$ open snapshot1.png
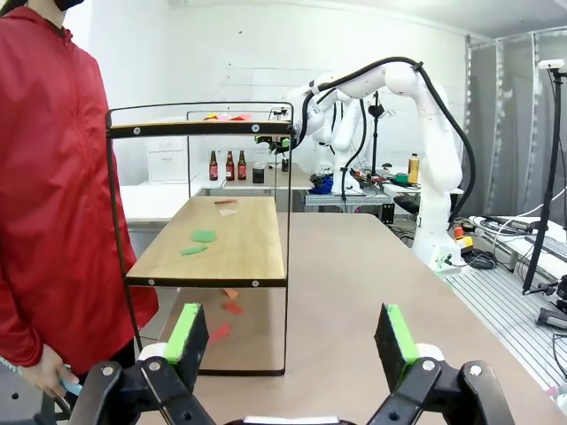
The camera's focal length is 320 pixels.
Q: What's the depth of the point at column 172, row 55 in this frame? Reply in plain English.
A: The point at column 172, row 55 sits 10.1 feet from the camera.
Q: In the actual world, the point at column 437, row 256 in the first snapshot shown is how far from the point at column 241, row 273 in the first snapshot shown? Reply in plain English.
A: The distance separating the point at column 437, row 256 in the first snapshot shown and the point at column 241, row 273 in the first snapshot shown is roughly 2.8 feet.
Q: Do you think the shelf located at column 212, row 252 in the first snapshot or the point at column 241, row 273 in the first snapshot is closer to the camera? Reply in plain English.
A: Of the shelf located at column 212, row 252 in the first snapshot and the point at column 241, row 273 in the first snapshot, the camera is closer to the point at column 241, row 273 in the first snapshot.
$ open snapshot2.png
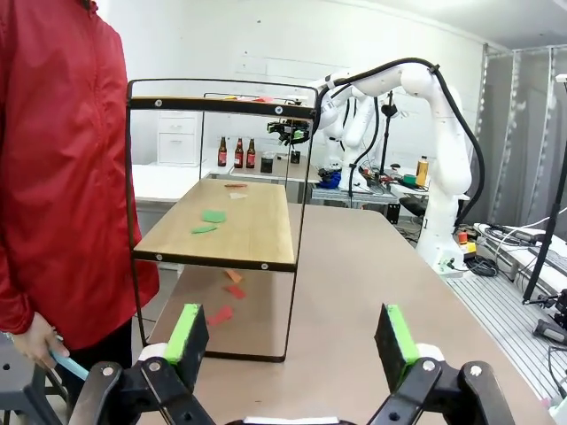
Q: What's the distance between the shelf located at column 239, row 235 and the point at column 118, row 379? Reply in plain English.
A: Straight-line distance, the shelf located at column 239, row 235 to the point at column 118, row 379: 1.2 feet.
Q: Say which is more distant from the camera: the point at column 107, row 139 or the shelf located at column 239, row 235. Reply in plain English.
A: Comparing the point at column 107, row 139 with the shelf located at column 239, row 235, the object at greater depth is the point at column 107, row 139.
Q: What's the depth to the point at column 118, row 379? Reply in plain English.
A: The point at column 118, row 379 is at a depth of 0.3 feet.
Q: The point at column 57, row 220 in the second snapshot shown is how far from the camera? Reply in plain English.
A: The camera is separated from the point at column 57, row 220 in the second snapshot shown by 1.4 feet.
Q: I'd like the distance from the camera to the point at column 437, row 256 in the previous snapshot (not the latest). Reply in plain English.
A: Relative to the camera, the point at column 437, row 256 in the previous snapshot (not the latest) sits at a depth of 3.4 feet.
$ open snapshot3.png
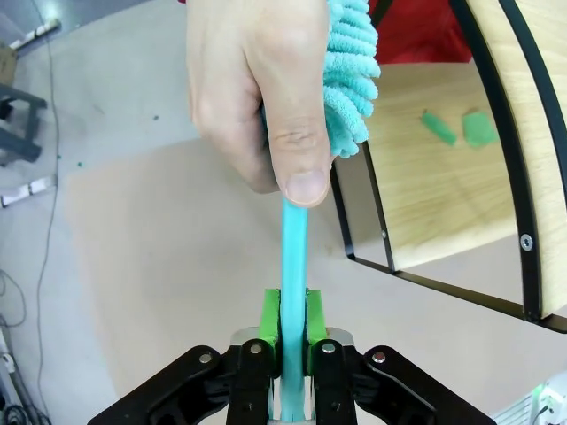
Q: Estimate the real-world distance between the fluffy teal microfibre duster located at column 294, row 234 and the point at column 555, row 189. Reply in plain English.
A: The 3D distance between the fluffy teal microfibre duster located at column 294, row 234 and the point at column 555, row 189 comes to 0.4 feet.
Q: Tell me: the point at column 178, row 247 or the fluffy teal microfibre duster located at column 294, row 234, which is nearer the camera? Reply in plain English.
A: In this photo, of the point at column 178, row 247 and the fluffy teal microfibre duster located at column 294, row 234, the one closer to the camera is the fluffy teal microfibre duster located at column 294, row 234.
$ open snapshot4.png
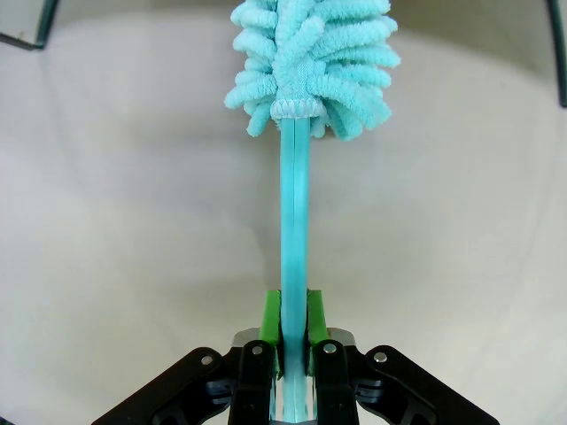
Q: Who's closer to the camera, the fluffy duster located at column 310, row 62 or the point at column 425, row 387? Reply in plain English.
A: Measured from the camera, the closer of the fluffy duster located at column 310, row 62 and the point at column 425, row 387 is the point at column 425, row 387.
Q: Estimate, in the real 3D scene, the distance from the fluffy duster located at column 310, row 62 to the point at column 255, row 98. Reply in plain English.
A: The point at column 255, row 98 lies at a distance from the fluffy duster located at column 310, row 62 of about 0.1 feet.
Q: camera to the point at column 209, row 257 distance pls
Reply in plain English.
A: The distance from the camera to the point at column 209, row 257 comes out to 0.6 feet.
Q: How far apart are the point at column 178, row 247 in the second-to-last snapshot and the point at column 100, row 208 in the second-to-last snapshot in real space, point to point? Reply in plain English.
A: Going straight from the point at column 178, row 247 in the second-to-last snapshot to the point at column 100, row 208 in the second-to-last snapshot covers 0.4 feet.
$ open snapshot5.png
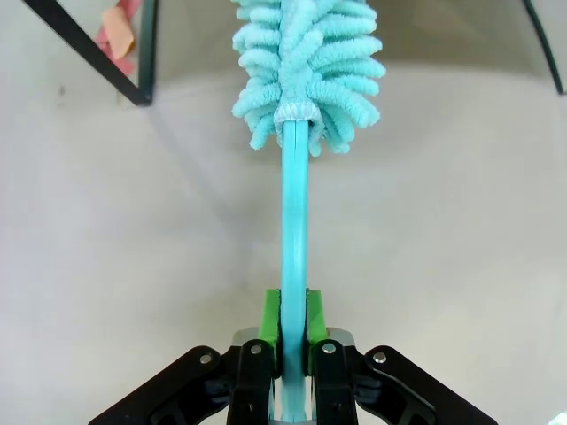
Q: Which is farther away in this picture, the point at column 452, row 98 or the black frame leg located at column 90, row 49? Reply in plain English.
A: Depth comparison of the point at column 452, row 98 and the black frame leg located at column 90, row 49: the farther is the point at column 452, row 98.
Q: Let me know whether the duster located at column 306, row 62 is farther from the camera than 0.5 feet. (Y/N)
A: N
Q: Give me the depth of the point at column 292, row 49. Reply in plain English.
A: The point at column 292, row 49 appears at a camera distance of 0.4 feet.
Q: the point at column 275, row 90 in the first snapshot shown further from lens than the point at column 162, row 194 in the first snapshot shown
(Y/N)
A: Y
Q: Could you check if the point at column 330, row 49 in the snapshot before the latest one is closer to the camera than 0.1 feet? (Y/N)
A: N
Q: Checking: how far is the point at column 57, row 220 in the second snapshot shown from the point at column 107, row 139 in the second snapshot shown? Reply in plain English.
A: A string stretched from the point at column 57, row 220 in the second snapshot shown to the point at column 107, row 139 in the second snapshot shown would measure 0.6 feet.
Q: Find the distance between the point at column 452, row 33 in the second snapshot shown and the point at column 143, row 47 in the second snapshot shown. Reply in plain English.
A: distance from the point at column 452, row 33 in the second snapshot shown to the point at column 143, row 47 in the second snapshot shown is roughly 11.3 feet
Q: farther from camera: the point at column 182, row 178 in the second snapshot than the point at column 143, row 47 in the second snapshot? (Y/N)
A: N
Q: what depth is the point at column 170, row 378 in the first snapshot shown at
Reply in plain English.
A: The camera depth at the point at column 170, row 378 in the first snapshot shown is 0.3 feet.
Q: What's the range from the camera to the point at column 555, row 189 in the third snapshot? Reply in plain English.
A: Along the camera's viewing axis, the point at column 555, row 189 in the third snapshot is 0.3 feet out.
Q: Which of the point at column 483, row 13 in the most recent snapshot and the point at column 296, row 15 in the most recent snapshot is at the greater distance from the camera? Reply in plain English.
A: Of the pair the point at column 483, row 13 in the most recent snapshot and the point at column 296, row 15 in the most recent snapshot, the one farther out is the point at column 483, row 13 in the most recent snapshot.
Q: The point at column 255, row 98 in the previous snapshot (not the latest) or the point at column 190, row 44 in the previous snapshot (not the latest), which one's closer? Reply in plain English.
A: Of the point at column 190, row 44 in the previous snapshot (not the latest) and the point at column 255, row 98 in the previous snapshot (not the latest), the one in front from the camera's view is the point at column 255, row 98 in the previous snapshot (not the latest).
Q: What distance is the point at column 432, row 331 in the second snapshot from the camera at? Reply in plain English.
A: Judging by eye, the point at column 432, row 331 in the second snapshot is 1.7 feet from the camera.
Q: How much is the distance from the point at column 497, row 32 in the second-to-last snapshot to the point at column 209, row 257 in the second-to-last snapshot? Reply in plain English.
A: The distance separating the point at column 497, row 32 in the second-to-last snapshot and the point at column 209, row 257 in the second-to-last snapshot is roughly 0.8 feet.
